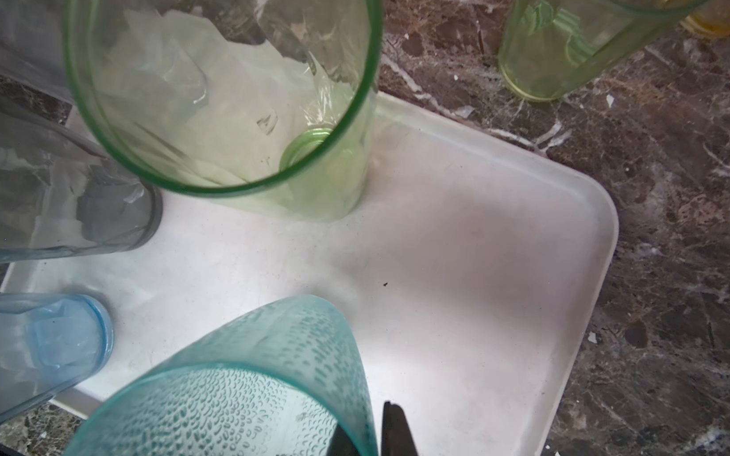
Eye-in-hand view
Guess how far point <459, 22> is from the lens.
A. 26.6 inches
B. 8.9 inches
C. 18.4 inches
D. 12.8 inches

B. 8.9 inches

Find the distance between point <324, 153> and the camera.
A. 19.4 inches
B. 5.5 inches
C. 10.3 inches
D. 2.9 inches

D. 2.9 inches

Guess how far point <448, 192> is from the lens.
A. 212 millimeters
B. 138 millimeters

A. 212 millimeters

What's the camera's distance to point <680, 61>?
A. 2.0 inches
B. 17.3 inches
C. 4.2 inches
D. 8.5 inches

D. 8.5 inches

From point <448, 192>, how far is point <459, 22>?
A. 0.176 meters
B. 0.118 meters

B. 0.118 meters

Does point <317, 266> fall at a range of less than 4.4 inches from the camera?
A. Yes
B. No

B. No

